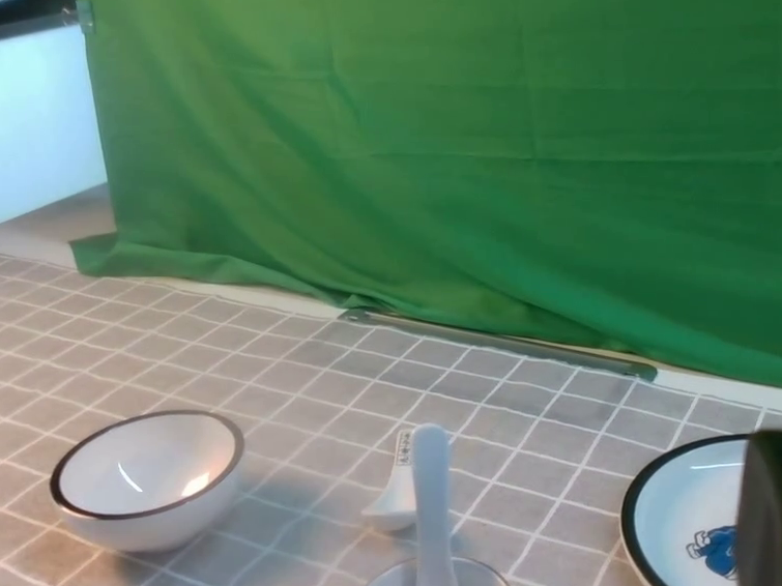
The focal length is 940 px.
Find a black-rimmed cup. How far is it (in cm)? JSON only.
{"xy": [145, 479], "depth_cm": 60.2}
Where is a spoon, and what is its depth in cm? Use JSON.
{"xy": [435, 580], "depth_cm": 42.2}
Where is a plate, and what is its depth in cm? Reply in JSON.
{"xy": [684, 495], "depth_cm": 58.8}
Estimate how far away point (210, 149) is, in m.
0.92
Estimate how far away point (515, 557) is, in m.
0.56
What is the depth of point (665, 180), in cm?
71.0
